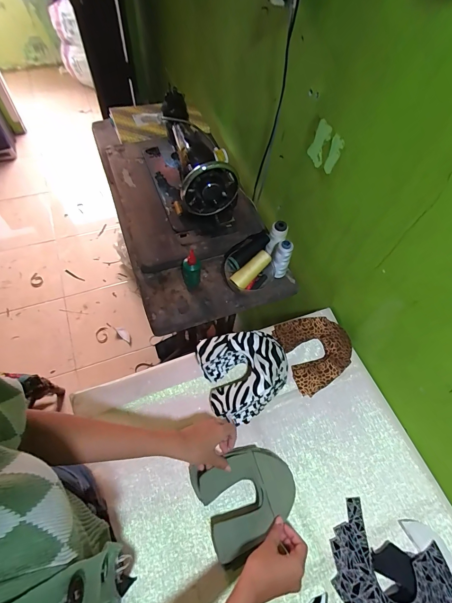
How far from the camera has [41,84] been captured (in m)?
2.166

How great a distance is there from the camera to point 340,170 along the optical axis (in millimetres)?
620

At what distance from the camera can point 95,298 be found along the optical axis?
1570 mm

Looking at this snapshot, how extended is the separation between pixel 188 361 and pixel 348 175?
0.498m

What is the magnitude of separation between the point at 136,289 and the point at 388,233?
1.294 meters

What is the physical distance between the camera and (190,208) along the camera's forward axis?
75.2cm

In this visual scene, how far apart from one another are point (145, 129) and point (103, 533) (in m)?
1.068

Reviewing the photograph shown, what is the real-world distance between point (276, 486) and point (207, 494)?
0.123m

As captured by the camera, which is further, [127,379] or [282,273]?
[282,273]

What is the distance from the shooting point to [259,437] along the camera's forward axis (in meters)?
0.610

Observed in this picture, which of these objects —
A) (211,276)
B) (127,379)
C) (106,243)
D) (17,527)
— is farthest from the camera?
(106,243)

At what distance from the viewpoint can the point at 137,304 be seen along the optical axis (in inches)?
61.43

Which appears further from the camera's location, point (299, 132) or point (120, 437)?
point (299, 132)

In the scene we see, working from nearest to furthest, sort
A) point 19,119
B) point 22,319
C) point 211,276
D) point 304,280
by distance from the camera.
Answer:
point 211,276, point 304,280, point 22,319, point 19,119

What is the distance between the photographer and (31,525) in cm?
21.9

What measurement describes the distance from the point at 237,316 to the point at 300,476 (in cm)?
70.0

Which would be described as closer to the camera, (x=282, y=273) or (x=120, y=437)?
(x=120, y=437)

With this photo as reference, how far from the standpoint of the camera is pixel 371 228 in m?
0.582

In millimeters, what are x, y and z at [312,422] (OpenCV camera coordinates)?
(177, 250, 631)

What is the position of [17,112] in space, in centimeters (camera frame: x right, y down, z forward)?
(-134.7, -122.0, 201.5)

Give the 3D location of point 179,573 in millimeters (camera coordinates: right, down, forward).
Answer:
(-76, 442, 493)

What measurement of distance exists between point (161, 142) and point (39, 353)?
3.424ft

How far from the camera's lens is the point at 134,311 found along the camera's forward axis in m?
1.538
